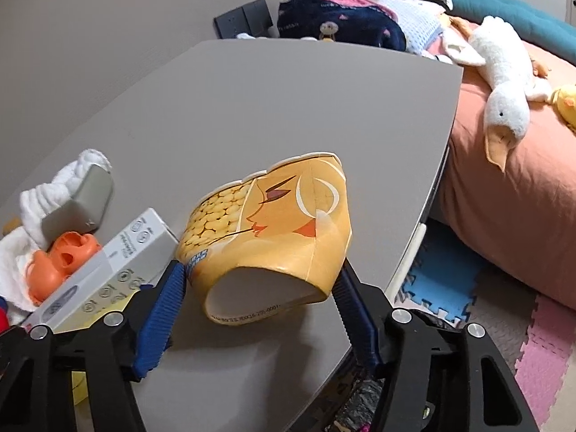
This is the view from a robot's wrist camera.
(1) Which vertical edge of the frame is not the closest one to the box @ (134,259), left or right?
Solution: Right.
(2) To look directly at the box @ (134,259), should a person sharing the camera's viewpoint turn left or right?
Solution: Left.
